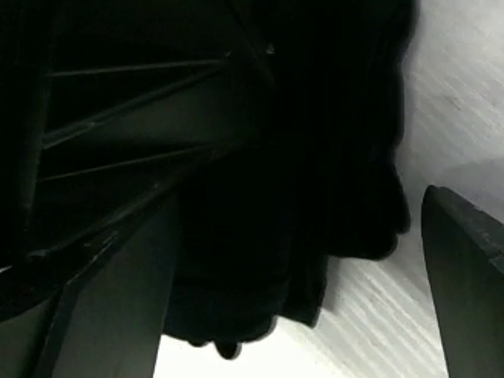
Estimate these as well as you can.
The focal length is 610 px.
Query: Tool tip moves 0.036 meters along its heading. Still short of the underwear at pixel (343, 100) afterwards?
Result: No.
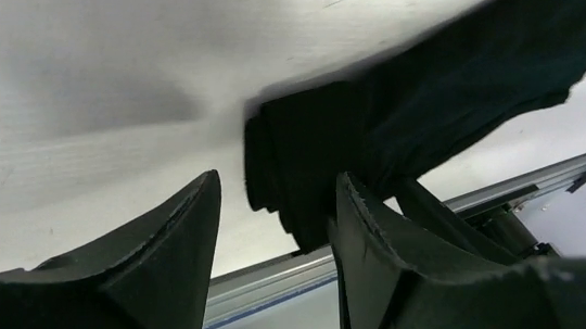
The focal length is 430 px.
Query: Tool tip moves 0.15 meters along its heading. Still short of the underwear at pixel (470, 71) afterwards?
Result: No.
